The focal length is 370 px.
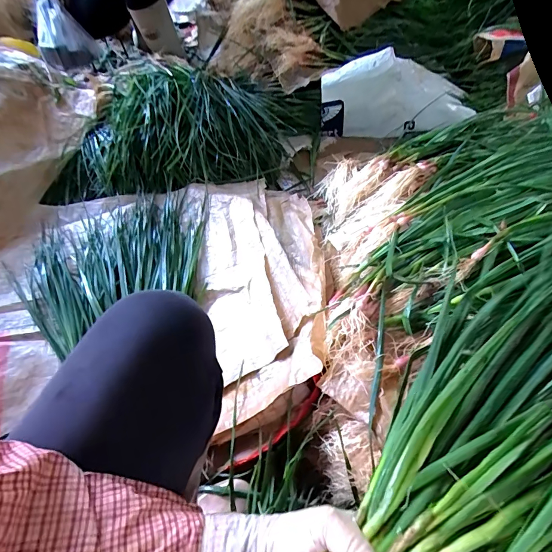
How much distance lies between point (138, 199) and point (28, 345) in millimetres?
413

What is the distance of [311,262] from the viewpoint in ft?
2.302

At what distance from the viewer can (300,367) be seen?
0.541 metres

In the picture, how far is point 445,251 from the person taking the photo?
0.526 meters

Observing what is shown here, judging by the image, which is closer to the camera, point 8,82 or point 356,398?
point 356,398

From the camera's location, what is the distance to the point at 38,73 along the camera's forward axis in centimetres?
102.7

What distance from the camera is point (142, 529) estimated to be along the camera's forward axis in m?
0.282

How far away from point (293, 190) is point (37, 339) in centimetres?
70.1

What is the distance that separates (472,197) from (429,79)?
2.411 feet

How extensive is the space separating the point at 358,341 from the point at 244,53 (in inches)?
43.85

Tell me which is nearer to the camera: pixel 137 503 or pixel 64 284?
pixel 137 503

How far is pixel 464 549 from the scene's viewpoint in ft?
0.819

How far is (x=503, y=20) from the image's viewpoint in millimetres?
1328

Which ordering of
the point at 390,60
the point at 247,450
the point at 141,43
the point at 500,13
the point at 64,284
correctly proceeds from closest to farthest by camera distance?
the point at 247,450 < the point at 64,284 < the point at 390,60 < the point at 500,13 < the point at 141,43

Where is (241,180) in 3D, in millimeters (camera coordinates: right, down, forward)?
(-94, -255, 986)

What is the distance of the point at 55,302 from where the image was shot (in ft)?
2.564

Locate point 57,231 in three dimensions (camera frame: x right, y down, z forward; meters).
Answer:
(-0.529, -0.108, 0.890)

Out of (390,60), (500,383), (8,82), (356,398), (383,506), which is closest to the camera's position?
(383,506)

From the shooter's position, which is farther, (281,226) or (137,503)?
(281,226)

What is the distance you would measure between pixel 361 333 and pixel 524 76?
1106mm

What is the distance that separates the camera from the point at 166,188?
0.947 m

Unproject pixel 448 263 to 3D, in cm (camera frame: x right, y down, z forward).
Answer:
(24.1, -1.8, 51.5)

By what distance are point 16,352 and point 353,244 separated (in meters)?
0.671
